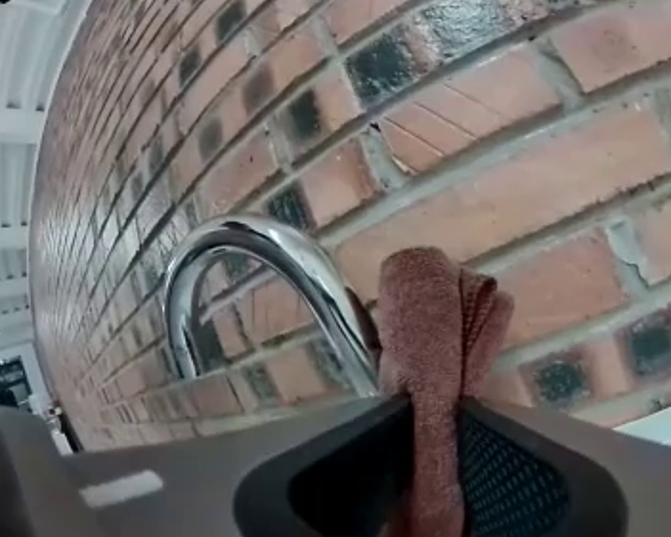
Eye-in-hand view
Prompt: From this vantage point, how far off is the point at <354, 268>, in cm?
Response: around 21.2 centimetres

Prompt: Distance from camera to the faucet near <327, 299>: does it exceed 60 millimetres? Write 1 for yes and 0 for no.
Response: 1

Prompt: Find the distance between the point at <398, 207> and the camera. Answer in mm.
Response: around 185 millimetres

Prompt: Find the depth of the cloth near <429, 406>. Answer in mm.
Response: around 102 millimetres

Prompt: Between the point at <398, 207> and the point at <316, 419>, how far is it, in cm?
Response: around 13.8 centimetres

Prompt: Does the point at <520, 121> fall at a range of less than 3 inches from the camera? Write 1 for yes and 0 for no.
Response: 0

